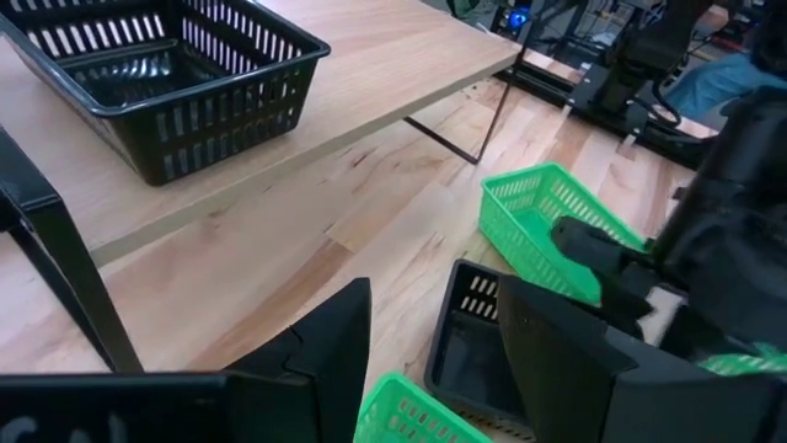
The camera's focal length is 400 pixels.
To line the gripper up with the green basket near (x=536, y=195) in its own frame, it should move 0.148 meters right and 0.067 meters down.
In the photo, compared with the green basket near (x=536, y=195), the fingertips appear lower.
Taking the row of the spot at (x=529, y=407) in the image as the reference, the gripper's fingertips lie above it.
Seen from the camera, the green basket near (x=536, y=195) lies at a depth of 0.456 meters.
